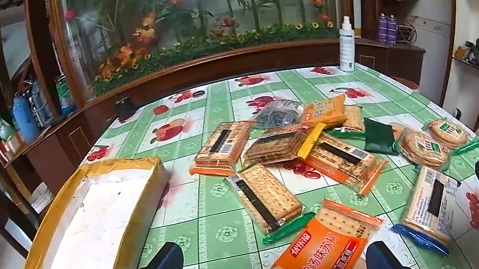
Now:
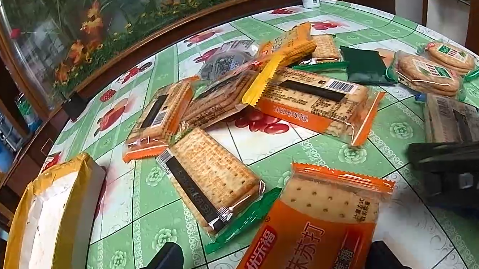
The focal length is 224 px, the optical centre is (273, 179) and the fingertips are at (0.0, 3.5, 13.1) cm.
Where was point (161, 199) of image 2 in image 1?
[225, 207]
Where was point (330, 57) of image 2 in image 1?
[355, 128]
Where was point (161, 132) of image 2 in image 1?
[228, 159]
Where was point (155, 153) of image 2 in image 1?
[222, 173]
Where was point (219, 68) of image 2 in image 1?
[273, 119]
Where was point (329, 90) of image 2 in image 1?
[351, 155]
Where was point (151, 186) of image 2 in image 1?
[215, 196]
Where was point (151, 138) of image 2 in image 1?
[219, 161]
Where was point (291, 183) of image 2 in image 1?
[322, 210]
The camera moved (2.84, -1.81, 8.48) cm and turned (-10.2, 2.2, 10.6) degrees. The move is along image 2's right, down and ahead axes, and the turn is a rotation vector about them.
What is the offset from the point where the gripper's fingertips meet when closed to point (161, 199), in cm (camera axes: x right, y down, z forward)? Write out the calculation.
Same point in image 1: (225, 207)
Lens distortion: too large to triangulate
Depth ~ 16.2 cm
Right of the camera ~ -8.9 cm
Down from the camera ~ 1.7 cm
From the fingertips = (right, down, depth) - fingertips = (-8.9, 1.7, 16.2) - (0.0, 3.5, 13.1) = (-8.9, -1.8, 3.1) cm
Would closing now pinch that exact spot? no
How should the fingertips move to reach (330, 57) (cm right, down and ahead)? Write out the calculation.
Same point in image 1: (355, 128)
Lens distortion: too large to triangulate
Depth ~ 21.0 cm
Right of the camera ~ 6.2 cm
Down from the camera ~ -13.2 cm
From the fingertips = (right, down, depth) - fingertips = (6.2, -13.2, 21.0) - (0.0, 3.5, 13.1) = (6.2, -16.7, 7.9) cm
Would closing now pinch that exact spot? no
